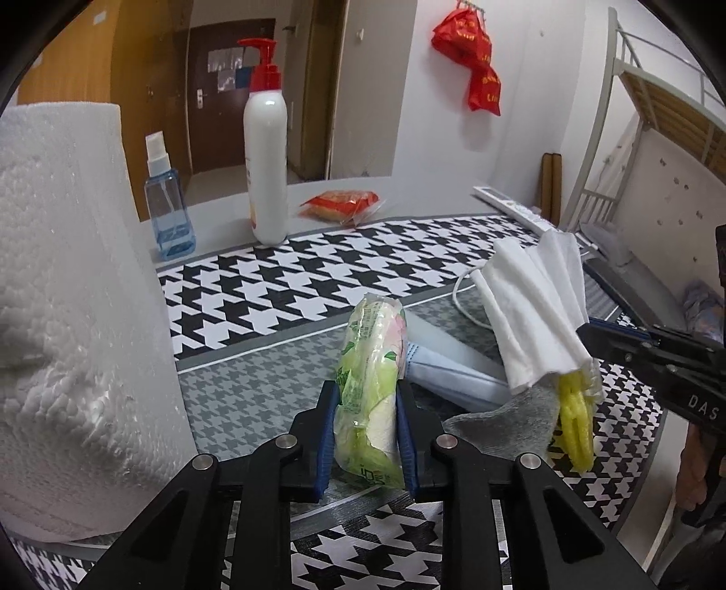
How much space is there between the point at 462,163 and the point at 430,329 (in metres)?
1.555

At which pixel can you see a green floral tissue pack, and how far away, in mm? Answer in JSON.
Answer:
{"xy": [370, 390], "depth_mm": 105}

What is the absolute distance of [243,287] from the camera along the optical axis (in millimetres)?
209

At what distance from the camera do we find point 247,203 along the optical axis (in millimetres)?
326

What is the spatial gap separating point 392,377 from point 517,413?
0.057 meters

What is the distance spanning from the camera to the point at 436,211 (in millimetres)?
353

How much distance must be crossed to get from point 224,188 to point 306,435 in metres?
2.952

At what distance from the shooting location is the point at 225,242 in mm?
255

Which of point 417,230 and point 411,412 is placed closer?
point 411,412

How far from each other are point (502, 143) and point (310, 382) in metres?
1.868

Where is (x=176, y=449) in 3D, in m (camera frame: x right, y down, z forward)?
(-0.076, 0.054, 0.084)

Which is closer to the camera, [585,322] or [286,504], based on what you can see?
[286,504]

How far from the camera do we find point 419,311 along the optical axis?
20.9cm

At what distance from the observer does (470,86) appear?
993 mm

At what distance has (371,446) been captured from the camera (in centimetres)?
9.1

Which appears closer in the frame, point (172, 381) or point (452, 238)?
point (172, 381)

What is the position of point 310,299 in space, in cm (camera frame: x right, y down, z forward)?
(-4.1, -1.2, 20.6)

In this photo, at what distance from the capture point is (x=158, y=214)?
198mm
